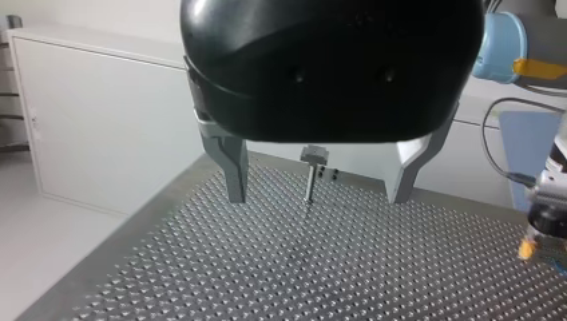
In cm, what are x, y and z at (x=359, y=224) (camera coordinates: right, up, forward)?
(12.3, -8.8, 70.6)

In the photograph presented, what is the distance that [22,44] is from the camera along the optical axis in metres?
1.478

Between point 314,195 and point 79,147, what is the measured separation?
1230 mm

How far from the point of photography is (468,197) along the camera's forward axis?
49.96 inches

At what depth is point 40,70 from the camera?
1.504 metres

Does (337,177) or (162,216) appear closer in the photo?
(162,216)

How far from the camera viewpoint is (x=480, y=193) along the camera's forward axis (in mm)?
1250

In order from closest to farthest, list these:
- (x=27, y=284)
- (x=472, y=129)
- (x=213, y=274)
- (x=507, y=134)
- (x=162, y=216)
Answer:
(x=213, y=274)
(x=162, y=216)
(x=507, y=134)
(x=472, y=129)
(x=27, y=284)

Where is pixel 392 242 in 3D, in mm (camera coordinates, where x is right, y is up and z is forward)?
(172, -115, 669)

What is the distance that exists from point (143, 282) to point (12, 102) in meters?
1.852

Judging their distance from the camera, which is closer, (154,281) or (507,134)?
(154,281)

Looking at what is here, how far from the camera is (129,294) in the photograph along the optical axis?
50.0cm

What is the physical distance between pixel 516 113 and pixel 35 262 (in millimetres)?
1703

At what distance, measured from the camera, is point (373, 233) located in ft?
2.252

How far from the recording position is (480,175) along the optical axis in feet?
4.025

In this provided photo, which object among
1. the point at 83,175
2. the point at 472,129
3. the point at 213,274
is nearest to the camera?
the point at 213,274

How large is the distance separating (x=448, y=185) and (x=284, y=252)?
833 mm

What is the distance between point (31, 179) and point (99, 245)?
67.94 inches

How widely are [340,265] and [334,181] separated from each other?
0.267 m

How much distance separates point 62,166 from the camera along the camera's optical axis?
1696 mm

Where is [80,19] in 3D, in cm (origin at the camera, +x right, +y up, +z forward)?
(-83.1, 61.7, 163.6)

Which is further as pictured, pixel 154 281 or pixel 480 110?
pixel 480 110

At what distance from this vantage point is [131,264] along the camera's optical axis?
1.796 feet
